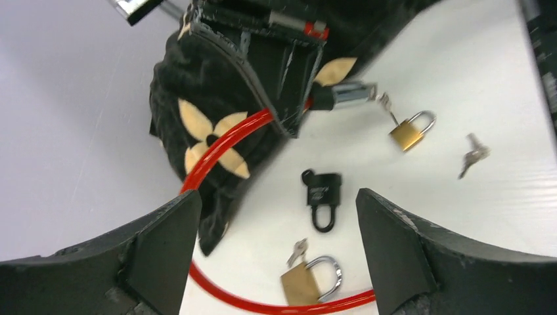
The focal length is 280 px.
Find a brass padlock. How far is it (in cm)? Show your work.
Pixel: (406, 136)
Edges: (397, 142), (433, 113)
Apparent size = √((433 - 397)² + (142 - 113)²) = 46 px
True size ≈ 6.0 cm
Distance = focal length × true size / apparent size = 280 × 6.0 / 46 = 36.5 cm
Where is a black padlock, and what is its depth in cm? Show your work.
Pixel: (324, 184)
Edges: (318, 230), (321, 174)
Apparent size = √((321 - 318)² + (230 - 174)²) = 56 px
True size ≈ 8.7 cm
Distance = focal length × true size / apparent size = 280 × 8.7 / 56 = 43.5 cm
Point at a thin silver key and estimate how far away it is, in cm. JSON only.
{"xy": [480, 151], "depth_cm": 33.2}
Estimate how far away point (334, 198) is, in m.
0.421
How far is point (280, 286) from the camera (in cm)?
45.9
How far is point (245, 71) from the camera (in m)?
0.230
